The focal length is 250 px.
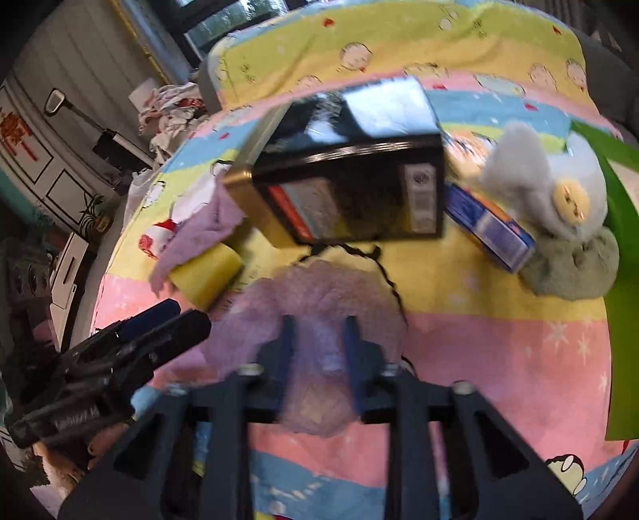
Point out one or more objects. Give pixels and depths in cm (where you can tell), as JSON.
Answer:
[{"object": "patterned bedspread", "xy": [499, 352], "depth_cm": 12.0}, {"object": "grey plush toy", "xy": [551, 187]}, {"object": "green sheet", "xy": [623, 320]}, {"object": "black tin box", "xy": [347, 175], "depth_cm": 13.2}, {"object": "blue carton", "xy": [489, 227], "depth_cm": 12.5}, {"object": "purple mesh puff", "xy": [315, 320]}]

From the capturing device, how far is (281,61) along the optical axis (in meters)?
0.427

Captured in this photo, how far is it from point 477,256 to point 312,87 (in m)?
0.486

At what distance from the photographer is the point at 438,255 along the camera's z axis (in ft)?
0.560

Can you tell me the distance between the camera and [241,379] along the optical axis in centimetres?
7.4

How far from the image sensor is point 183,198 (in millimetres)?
338

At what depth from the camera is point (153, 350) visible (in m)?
0.088

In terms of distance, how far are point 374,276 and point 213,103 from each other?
688 mm

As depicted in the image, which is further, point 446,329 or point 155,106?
point 155,106

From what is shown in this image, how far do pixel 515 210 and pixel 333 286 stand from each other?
0.520 ft

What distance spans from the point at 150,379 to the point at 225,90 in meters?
0.674

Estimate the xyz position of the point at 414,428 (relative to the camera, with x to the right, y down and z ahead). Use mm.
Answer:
(25, 44, 51)

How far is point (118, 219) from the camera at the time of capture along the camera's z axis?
154.8 cm

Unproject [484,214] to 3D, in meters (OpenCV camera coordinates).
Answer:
(0.102, -0.030, 0.126)

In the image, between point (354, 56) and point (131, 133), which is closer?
point (354, 56)

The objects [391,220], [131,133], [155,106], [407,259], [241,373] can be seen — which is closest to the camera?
[241,373]

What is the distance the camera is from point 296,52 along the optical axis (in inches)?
15.94

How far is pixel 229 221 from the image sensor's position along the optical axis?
8.91 inches
